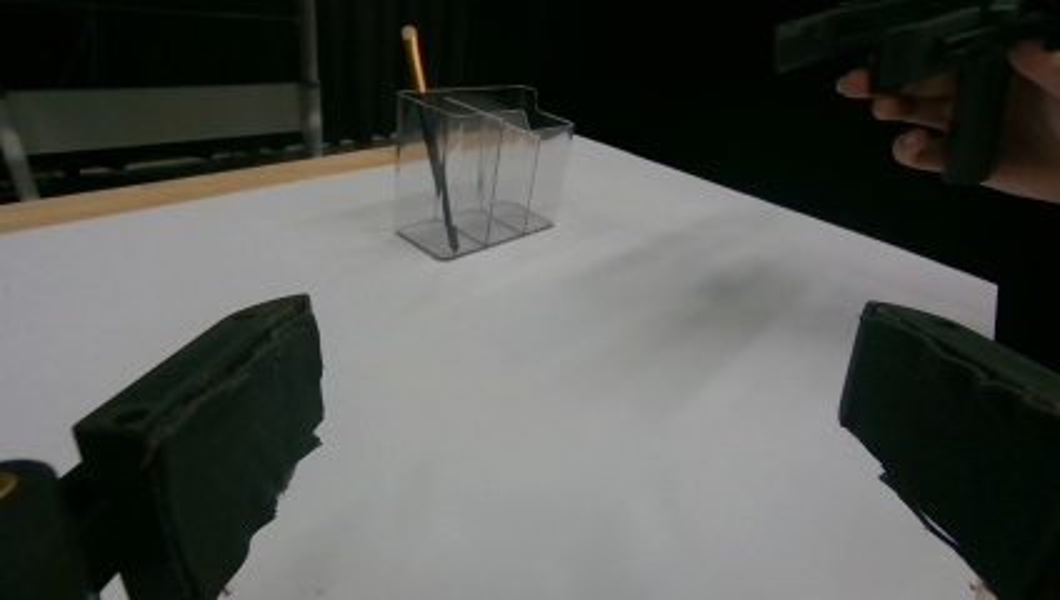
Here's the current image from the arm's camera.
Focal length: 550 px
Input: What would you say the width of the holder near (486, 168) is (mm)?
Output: 132mm
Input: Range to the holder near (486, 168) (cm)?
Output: Approximately 36.9cm.
